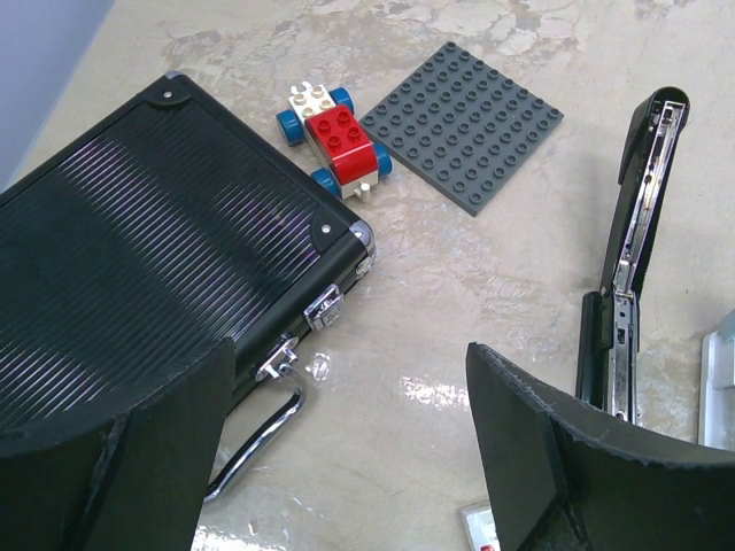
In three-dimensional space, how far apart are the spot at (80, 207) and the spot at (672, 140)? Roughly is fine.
Roughly 39cm

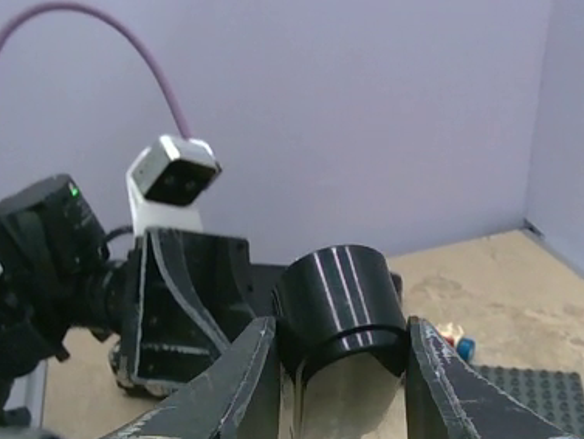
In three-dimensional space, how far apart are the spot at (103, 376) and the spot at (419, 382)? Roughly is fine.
Roughly 68cm

